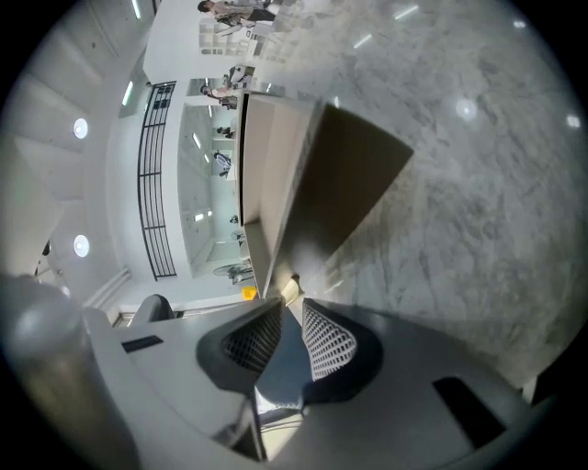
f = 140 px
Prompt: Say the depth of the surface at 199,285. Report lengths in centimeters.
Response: 316.5 cm

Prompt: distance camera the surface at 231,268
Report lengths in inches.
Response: 110.9 in

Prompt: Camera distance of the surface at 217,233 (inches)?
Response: 262.2 in

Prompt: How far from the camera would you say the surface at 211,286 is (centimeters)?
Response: 314.2 cm

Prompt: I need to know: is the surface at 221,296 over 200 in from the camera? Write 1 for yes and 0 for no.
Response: 0

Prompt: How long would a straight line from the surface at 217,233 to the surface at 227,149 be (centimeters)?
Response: 430.9 cm

